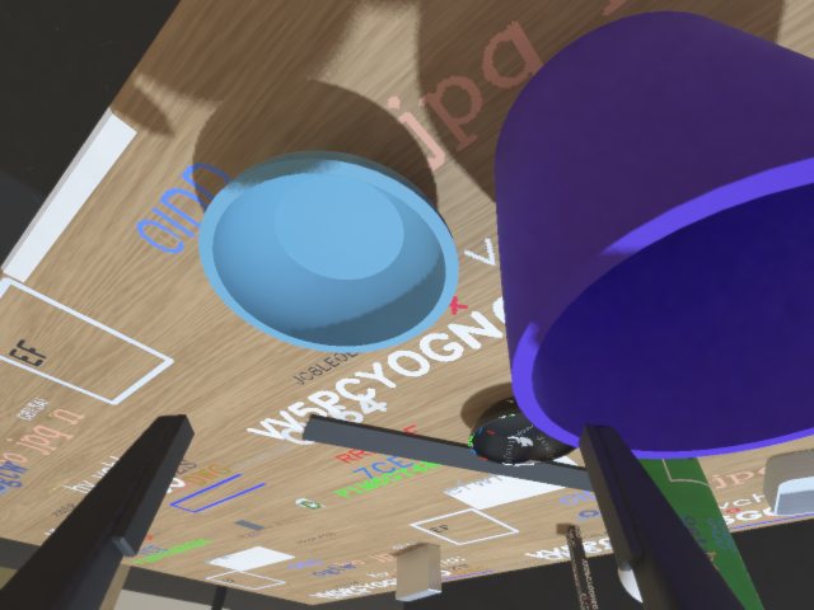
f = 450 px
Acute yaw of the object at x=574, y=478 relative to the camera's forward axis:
71°
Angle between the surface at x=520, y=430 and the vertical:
90°
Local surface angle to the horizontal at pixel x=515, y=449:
57°
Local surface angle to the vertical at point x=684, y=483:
0°
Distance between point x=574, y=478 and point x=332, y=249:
27.0 centimetres
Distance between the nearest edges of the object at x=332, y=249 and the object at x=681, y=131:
1.4 centimetres
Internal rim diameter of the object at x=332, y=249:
7.9 centimetres
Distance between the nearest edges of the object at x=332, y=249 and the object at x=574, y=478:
10.8 centimetres
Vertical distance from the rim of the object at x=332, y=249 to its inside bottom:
2.4 centimetres
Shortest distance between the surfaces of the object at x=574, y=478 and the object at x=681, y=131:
16.9 centimetres
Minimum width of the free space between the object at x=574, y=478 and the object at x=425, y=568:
18.8 centimetres
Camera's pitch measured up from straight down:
47°
